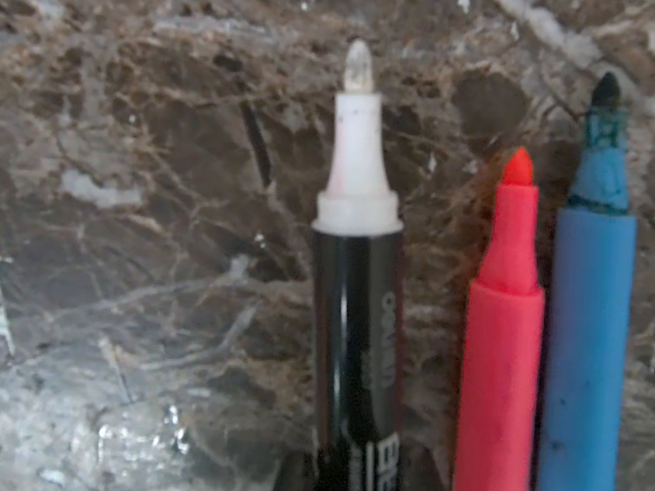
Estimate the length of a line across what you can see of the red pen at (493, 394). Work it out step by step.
Real span ≈ 1.5 cm
Opposite edges: (460, 392), (536, 398)
Span in the image = √((536 - 460)² + (398 - 392)²) = 76 px
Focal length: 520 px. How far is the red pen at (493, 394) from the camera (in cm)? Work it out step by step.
Depth = focal length × real span / span in the image = 520 × 1.5 / 76 = 10.3 cm
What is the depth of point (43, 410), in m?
0.11
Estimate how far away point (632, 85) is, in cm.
11.3
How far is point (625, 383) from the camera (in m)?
0.12
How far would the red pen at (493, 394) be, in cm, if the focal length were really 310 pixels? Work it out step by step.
Depth = focal length × real span / span in the image = 310 × 1.5 / 76 = 6.1 cm
